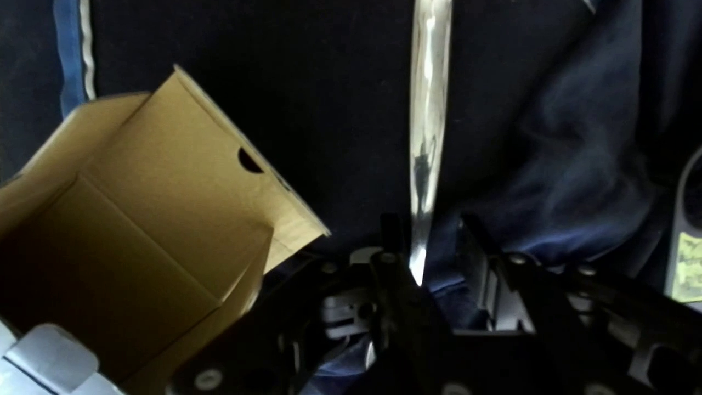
Query: In terms of distance to the camera, which is greater: the point at (x=427, y=35) or the point at (x=606, y=118)?
Result: From the camera's viewpoint, the farther of the point at (x=427, y=35) and the point at (x=606, y=118) is the point at (x=606, y=118).
Query: Compute the depth of the open cardboard box located at (x=164, y=180) in camera coordinates. Roughly is fine.
Result: From the lens, the open cardboard box located at (x=164, y=180) is about 169 mm away.
Query: Not the pixel distance, the real one: how far is the open cardboard box located at (x=164, y=180) from the point at (x=615, y=38)? Roughly is fine.
Result: Taking depth into account, the open cardboard box located at (x=164, y=180) and the point at (x=615, y=38) are 197 mm apart.
Query: The point at (x=593, y=57) is how far from the camera? Roughly is fine.
Result: The depth of the point at (x=593, y=57) is 166 mm.
